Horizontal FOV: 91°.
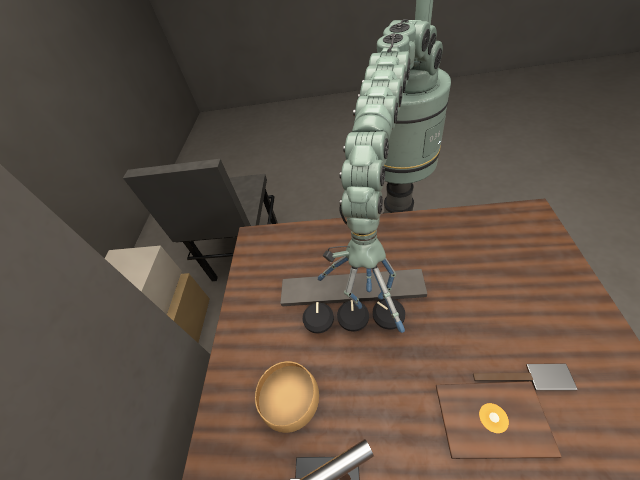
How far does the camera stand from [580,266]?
0.932 metres

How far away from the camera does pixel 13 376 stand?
52.1cm

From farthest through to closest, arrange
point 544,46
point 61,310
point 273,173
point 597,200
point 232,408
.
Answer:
point 544,46
point 273,173
point 597,200
point 232,408
point 61,310

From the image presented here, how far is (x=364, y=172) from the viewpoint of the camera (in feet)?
2.117

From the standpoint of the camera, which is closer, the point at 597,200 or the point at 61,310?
the point at 61,310

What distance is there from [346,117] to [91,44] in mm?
2156

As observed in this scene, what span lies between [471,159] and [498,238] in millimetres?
1802

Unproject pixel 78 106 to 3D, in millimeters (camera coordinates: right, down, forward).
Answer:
(-1585, -876, 2082)

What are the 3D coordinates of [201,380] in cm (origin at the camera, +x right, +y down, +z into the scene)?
(-41.4, 49.1, 110.8)

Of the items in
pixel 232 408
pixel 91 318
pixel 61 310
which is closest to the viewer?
pixel 61 310

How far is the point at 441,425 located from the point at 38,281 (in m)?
0.878

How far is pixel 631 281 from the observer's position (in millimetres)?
1750

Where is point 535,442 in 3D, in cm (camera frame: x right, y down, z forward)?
(46.0, 43.2, 67.7)

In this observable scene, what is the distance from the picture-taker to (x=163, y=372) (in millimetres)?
905

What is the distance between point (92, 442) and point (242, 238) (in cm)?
71.2

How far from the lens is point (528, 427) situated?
0.695 meters

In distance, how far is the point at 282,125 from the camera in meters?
3.355

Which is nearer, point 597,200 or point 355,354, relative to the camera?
point 355,354

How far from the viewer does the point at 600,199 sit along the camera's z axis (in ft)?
7.020

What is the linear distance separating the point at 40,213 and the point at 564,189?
2.806 m

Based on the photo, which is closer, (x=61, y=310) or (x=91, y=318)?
(x=61, y=310)

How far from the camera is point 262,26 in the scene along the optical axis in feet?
10.301

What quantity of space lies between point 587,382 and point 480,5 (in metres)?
3.520
